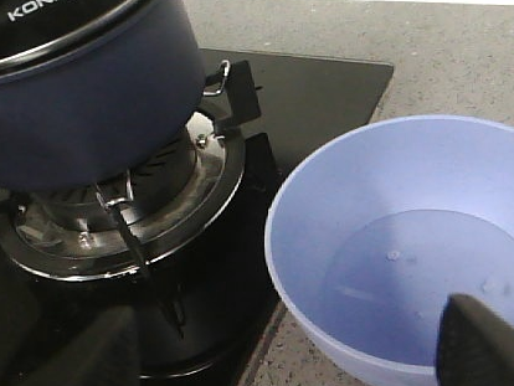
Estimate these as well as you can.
(1) Would the NumPy slice img[:, img.shape[1] // 2:] include the part of the light blue bowl located at (441, 248)?
Solution: yes
(2) Because of the light blue bowl located at (441, 248), which side of the frame is the risky lane, left or right?
Solution: right
